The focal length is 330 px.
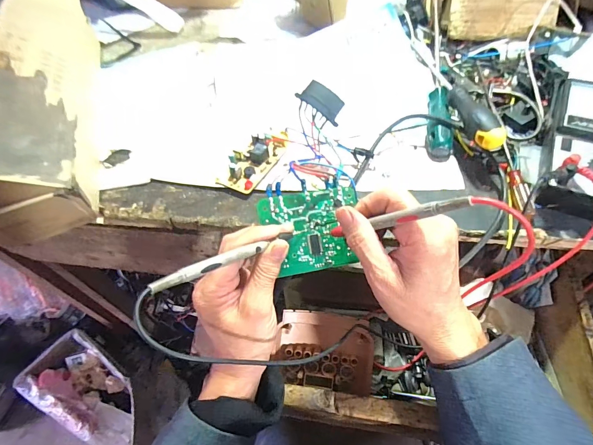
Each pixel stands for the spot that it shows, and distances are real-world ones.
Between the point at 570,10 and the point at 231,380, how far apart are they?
1.983ft

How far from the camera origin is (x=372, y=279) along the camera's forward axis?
9.95 inches

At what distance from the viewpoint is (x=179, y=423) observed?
28.4cm

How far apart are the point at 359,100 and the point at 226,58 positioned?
240 mm

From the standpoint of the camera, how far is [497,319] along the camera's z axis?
41.2 centimetres

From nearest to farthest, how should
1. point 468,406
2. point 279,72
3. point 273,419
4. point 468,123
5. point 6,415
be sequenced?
1. point 468,406
2. point 273,419
3. point 468,123
4. point 279,72
5. point 6,415

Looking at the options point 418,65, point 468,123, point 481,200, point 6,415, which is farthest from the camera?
point 6,415

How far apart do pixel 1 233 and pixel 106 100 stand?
0.23m

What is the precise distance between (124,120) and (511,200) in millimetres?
480

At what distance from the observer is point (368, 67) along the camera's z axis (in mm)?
462

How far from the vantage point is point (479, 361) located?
24.8cm

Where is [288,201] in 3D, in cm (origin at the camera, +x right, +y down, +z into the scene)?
(-0.7, -2.0, 32.0)

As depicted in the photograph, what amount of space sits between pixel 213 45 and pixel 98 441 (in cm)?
93.7

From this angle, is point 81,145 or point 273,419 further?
point 81,145

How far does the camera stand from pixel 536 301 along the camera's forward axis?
41.1 centimetres

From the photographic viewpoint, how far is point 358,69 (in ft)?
1.53

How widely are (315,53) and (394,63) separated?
121 mm

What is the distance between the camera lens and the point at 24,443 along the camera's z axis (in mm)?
977

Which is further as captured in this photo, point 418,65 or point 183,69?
point 183,69

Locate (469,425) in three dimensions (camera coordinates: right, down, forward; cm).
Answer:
(13.2, 15.5, 24.8)

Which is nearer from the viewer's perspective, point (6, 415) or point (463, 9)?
point (463, 9)

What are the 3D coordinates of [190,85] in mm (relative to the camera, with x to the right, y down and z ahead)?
(-158, -205, 502)

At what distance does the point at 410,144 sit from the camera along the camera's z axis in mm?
408
